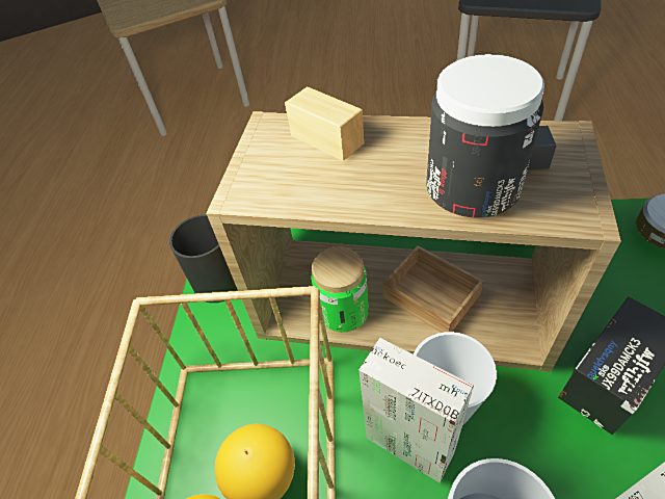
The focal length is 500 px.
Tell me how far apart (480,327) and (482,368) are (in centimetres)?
9.9

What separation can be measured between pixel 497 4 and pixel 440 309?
54.41 inches

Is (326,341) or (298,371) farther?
(298,371)

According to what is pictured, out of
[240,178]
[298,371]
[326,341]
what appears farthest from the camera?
[298,371]

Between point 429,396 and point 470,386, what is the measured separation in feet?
0.12

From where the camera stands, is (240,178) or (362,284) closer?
(240,178)

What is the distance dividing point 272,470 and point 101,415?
6.58 inches

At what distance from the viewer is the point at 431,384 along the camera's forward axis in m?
0.41

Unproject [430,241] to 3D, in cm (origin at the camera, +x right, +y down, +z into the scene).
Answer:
(14.5, -1.2, 73.4)

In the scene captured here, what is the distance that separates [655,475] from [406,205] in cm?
28.8

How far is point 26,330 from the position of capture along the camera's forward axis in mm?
1531

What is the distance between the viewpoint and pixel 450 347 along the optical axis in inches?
21.60

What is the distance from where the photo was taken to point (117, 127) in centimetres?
219.0

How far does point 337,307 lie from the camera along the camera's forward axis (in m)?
0.59

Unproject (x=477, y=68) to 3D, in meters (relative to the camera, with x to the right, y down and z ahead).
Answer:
(0.113, -0.142, 0.389)

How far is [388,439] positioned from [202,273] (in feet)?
1.02

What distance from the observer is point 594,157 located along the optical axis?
0.47 m

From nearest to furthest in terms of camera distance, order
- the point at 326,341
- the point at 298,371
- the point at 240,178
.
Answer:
the point at 240,178 → the point at 326,341 → the point at 298,371

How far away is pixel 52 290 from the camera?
162.3 cm

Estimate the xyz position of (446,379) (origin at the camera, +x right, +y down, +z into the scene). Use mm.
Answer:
(95, 109, 416)

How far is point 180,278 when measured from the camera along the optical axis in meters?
1.61

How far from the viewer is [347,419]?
0.57 meters

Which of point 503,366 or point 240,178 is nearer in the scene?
point 240,178
